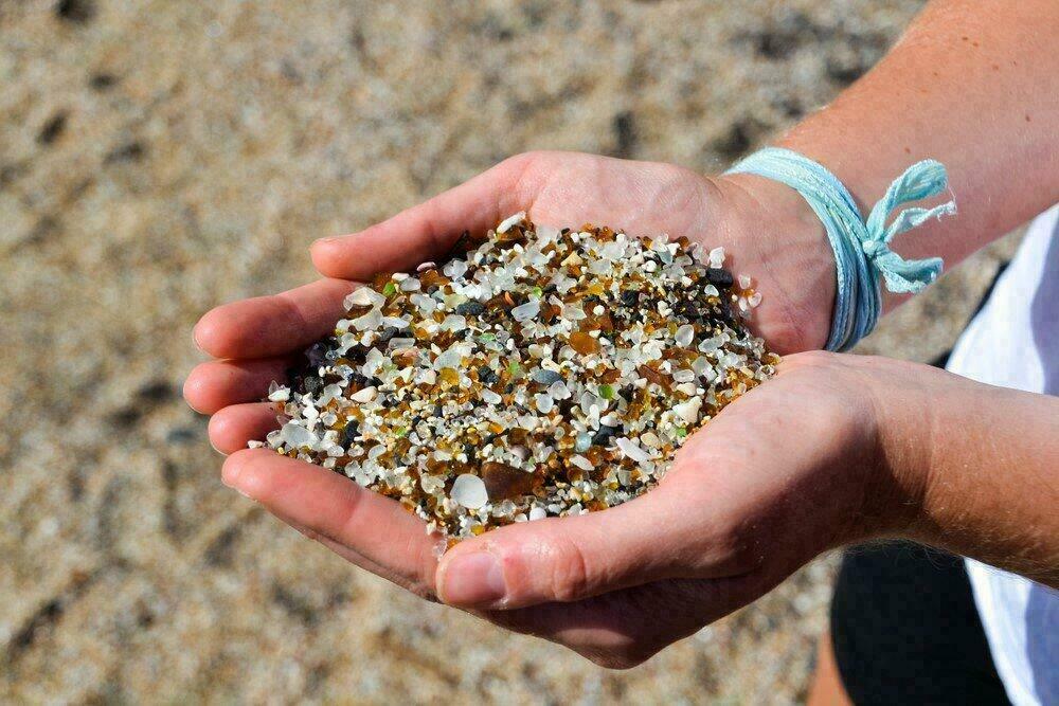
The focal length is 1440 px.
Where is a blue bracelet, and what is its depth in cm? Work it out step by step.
Location: (859, 234)
Edges: (778, 147), (901, 291)
Span in the image = sqrt((901 - 778)^2 + (291 - 147)^2) = 189 px
Actual span ≈ 5.2 cm
Distance = focal length * actual span / span in the image = 1440 * 5.2 / 189 = 39.6 cm
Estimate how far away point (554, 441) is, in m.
0.353
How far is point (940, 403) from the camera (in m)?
0.335
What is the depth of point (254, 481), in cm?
33.6
